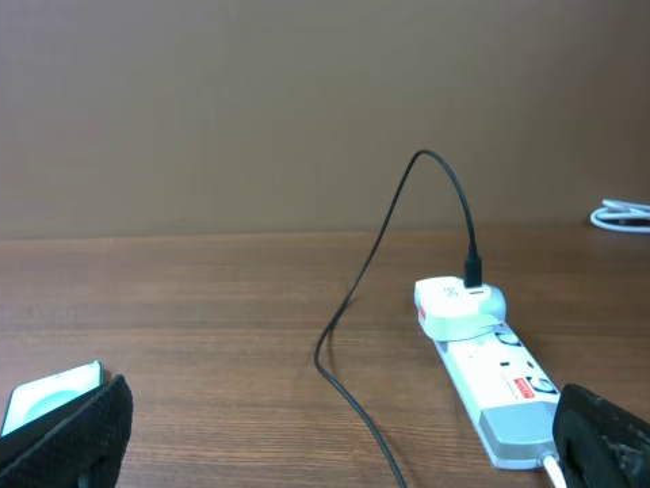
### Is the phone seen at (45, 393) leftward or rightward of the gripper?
left

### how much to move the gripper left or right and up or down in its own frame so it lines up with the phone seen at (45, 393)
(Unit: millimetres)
246 millimetres to the left; 189 millimetres down

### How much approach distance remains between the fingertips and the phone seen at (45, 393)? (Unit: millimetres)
199 millimetres

